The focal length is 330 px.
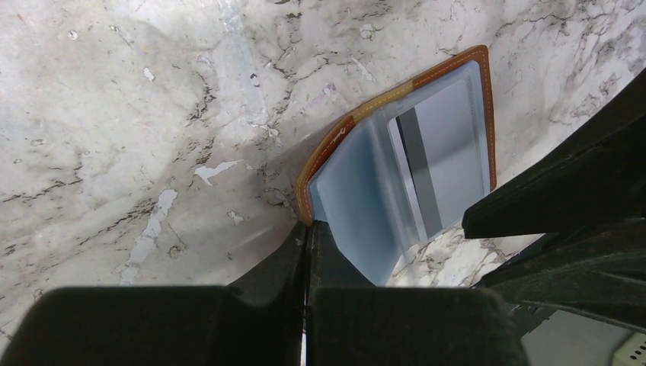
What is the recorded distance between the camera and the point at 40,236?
121 millimetres

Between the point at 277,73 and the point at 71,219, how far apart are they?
10.0 cm

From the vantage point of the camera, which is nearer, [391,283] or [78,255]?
[78,255]

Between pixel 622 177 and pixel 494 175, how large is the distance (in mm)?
118

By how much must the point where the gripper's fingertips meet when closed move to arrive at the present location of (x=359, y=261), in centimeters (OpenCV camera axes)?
(2.4, 1.9, 1.8)

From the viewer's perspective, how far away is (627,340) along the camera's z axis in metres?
0.593

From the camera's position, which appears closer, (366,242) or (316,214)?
(316,214)

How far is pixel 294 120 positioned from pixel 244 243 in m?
0.065

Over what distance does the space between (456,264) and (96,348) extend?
266 millimetres

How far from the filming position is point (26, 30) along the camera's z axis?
0.103 meters

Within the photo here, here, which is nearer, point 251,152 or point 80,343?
point 80,343

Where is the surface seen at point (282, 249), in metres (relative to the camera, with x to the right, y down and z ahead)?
(-0.014, 0.020, 0.107)

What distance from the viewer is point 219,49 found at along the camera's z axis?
0.130 m

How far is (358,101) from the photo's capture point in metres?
0.169

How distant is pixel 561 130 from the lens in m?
0.274

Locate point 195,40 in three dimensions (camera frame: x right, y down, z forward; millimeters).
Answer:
(-50, -56, 126)

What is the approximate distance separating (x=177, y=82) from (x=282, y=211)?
0.247 ft

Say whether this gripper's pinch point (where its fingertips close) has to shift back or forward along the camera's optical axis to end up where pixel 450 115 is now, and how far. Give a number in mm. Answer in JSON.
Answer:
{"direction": "forward", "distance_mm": 38}

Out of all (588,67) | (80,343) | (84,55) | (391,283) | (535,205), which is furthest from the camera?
(588,67)

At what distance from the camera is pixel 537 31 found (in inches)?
8.67

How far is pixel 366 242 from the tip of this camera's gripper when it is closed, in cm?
3.7

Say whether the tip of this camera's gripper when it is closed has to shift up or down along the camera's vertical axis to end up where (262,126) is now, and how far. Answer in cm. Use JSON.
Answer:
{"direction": "up", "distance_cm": 4.6}

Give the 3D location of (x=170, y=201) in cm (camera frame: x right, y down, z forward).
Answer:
(-6.6, 0.6, 13.9)

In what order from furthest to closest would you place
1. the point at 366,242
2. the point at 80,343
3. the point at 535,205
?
1. the point at 366,242
2. the point at 535,205
3. the point at 80,343

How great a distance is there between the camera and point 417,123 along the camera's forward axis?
17.8 cm

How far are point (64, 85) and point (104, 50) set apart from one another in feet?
0.058

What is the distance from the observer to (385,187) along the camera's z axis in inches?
7.22
